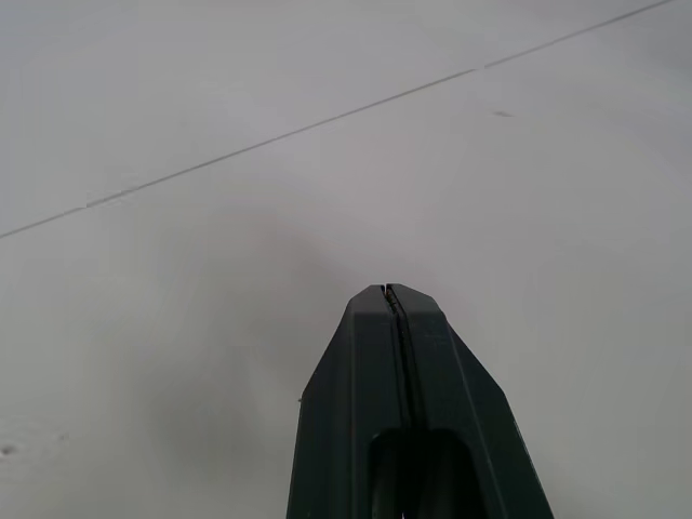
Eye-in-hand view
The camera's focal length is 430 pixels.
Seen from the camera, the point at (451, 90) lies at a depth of 0.219 m.
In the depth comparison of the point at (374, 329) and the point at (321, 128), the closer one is the point at (374, 329).
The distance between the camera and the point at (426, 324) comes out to 0.070 m.
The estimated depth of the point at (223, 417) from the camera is 0.099 m.
